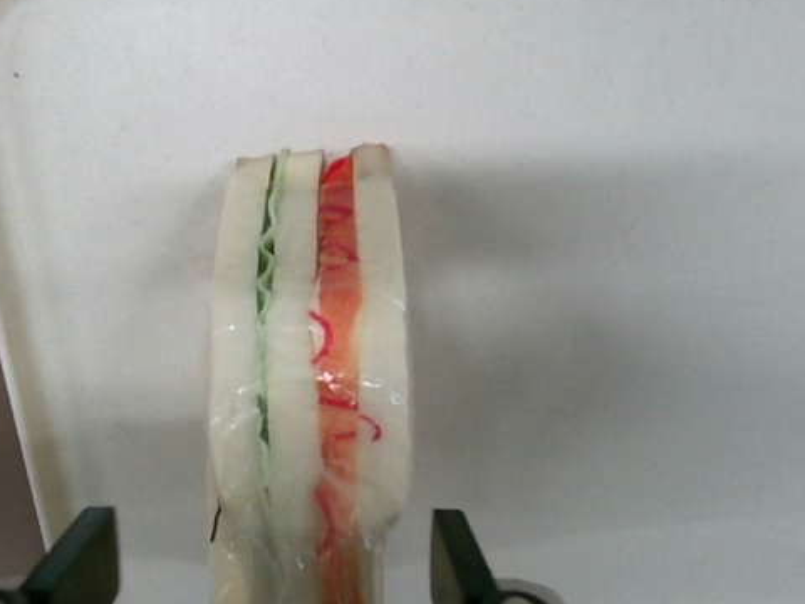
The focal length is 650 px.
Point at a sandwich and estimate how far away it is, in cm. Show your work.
Position in the image: (307, 413)
Opposite edges: (208, 428), (411, 428)
Size in the image = 411 - 208 = 203 px
Real size ≈ 4.5 cm
Distance from the camera = focal length * real size / size in the image = 650 * 4.5 / 203 = 14.4 cm
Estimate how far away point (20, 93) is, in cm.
19.3
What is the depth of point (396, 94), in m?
0.19
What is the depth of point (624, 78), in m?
0.19
